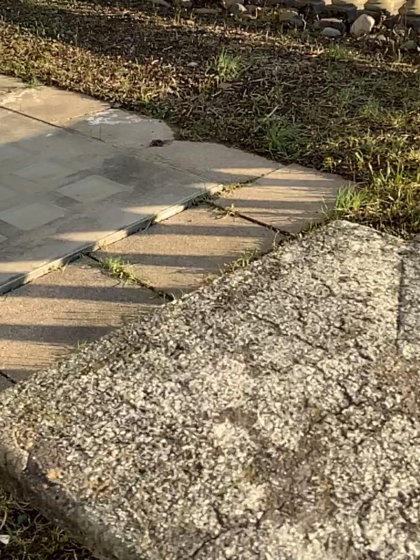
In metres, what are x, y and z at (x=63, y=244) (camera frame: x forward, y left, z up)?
(2.68, 0.43, 0.10)

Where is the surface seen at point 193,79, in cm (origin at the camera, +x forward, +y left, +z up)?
(397, 7, 88)

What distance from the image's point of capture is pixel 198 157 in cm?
323

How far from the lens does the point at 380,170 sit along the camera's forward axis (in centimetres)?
309

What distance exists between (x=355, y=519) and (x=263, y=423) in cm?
11

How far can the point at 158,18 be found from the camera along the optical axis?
4.86 metres

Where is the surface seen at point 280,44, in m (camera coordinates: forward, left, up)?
(4.38, -0.34, 1.14)

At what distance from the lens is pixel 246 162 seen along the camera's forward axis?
10.5 ft

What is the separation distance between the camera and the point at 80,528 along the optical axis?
688mm

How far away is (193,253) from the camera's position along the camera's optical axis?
2.61 m

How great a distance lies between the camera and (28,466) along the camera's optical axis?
73 cm

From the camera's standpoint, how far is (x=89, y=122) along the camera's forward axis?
3.55m

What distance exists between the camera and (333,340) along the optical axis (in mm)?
839
